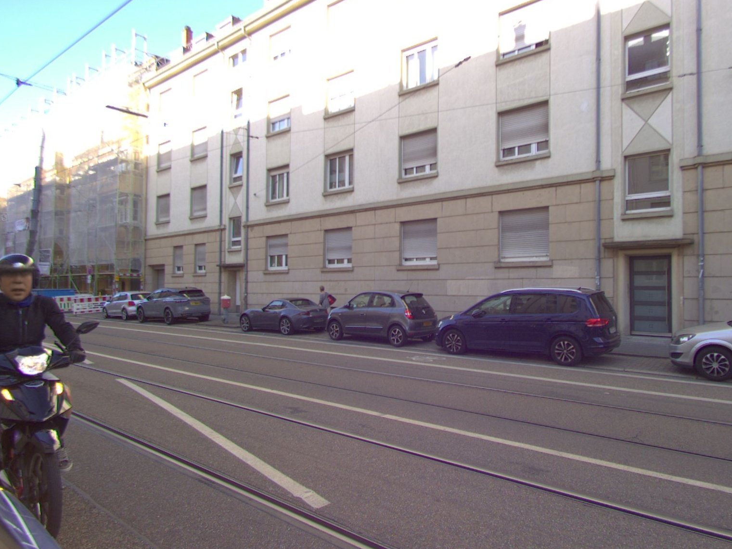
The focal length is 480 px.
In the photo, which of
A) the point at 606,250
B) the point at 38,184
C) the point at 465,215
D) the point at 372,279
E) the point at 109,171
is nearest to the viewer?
the point at 606,250

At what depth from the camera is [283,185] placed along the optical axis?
23.2m

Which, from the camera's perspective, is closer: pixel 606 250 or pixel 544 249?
pixel 606 250

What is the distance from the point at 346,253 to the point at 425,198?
4569 mm

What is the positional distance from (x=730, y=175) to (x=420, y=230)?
9.56 meters

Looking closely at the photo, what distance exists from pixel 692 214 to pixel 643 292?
239cm

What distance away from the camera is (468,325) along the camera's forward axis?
1151cm

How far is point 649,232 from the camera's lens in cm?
1247

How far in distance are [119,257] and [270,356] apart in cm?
2836

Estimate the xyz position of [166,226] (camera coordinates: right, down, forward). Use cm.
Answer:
(-1227, -287, 3053)

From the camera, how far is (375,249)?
18.9 m

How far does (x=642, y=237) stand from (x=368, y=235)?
32.5 feet

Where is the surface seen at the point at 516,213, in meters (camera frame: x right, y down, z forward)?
(4.86, -1.92, 15.24)

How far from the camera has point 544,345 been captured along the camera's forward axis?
10342 mm

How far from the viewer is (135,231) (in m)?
32.4

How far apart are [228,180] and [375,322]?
15.6 meters

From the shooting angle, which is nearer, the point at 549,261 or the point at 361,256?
the point at 549,261

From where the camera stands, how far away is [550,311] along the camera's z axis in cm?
1031

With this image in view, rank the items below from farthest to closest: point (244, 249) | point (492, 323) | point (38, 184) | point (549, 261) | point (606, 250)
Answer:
point (38, 184) → point (244, 249) → point (549, 261) → point (606, 250) → point (492, 323)

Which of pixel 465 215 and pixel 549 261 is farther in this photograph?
pixel 465 215

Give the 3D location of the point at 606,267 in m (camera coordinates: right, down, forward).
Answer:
(6.79, -0.20, 13.15)

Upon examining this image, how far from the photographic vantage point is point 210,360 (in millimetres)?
10381

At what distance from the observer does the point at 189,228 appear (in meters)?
28.6
